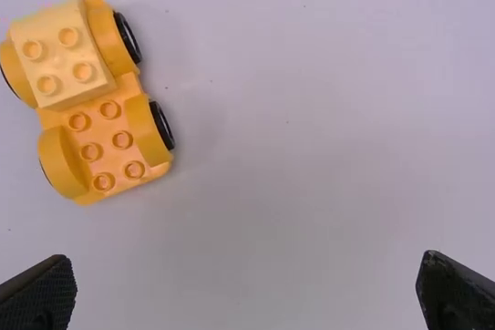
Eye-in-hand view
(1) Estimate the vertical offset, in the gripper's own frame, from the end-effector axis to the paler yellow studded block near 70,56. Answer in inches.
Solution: Up by 1.6 in
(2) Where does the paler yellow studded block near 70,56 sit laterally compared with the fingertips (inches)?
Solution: Left by 2.9 in
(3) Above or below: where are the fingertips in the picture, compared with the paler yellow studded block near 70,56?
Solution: Below
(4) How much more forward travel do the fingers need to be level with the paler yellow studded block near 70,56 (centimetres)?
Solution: 8.2 cm
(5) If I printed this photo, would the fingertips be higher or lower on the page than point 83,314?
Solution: Higher
